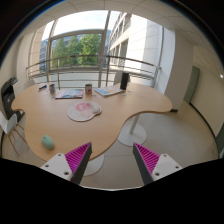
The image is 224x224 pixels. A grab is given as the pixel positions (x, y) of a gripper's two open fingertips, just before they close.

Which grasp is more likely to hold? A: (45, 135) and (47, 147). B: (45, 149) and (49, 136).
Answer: B

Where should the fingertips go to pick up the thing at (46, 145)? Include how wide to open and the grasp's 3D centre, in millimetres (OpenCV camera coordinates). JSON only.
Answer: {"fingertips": [[43, 147], [53, 138]], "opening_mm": 83, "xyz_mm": [-331, 160, 337]}

